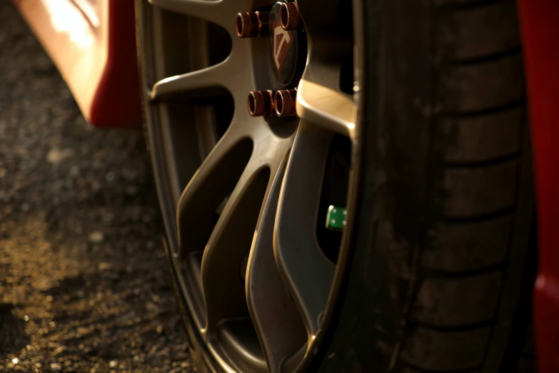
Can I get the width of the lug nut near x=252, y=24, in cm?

2 centimetres.

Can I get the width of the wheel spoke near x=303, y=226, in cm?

3 centimetres.

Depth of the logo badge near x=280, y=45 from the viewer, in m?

0.88 metres.

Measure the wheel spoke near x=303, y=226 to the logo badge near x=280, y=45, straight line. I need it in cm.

17 centimetres.

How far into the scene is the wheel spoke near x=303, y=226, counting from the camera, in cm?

80 centimetres.

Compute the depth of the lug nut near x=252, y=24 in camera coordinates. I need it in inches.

35 inches.

